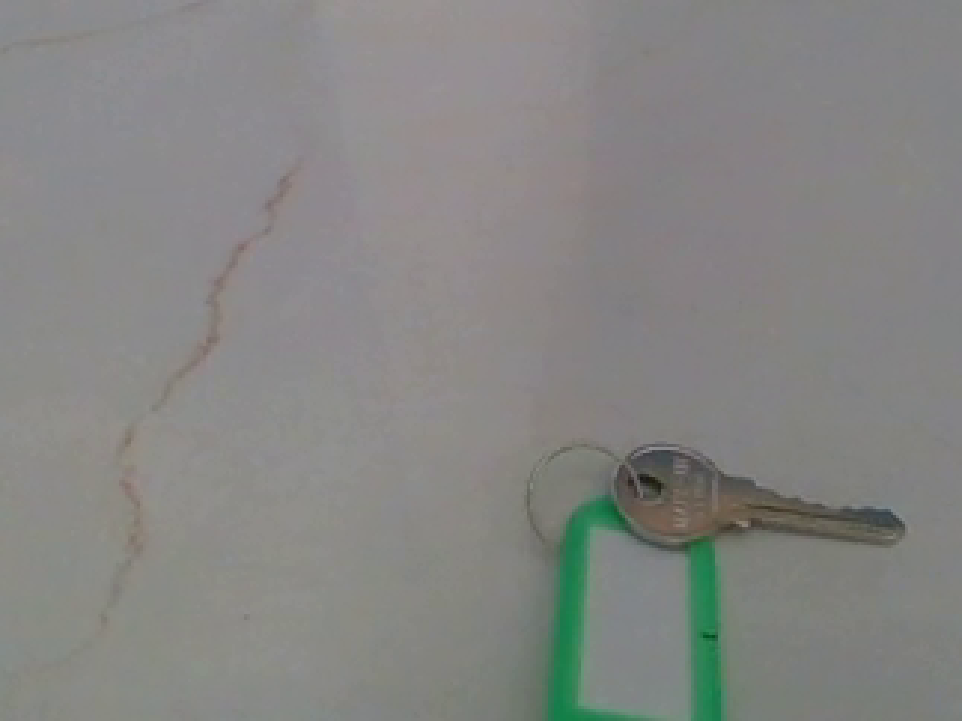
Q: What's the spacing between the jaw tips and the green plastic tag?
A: My estimate: 7.4 centimetres.
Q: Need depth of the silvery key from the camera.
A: It's about 17.3 centimetres away.
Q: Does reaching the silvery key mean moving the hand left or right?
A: Right, I think.
